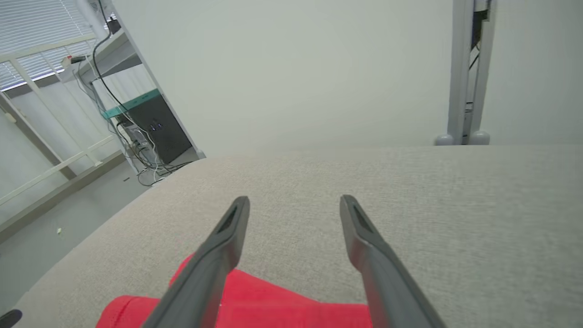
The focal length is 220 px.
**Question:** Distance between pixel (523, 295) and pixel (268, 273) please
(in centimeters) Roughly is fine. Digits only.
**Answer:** 19

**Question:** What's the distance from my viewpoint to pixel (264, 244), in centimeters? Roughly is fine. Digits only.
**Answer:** 26

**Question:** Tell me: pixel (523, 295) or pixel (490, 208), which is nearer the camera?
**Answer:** pixel (523, 295)

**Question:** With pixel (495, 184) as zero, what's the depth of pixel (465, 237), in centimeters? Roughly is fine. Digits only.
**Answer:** -3

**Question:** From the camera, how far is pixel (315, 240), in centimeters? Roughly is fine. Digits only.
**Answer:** 23

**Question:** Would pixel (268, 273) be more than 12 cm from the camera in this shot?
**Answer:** yes

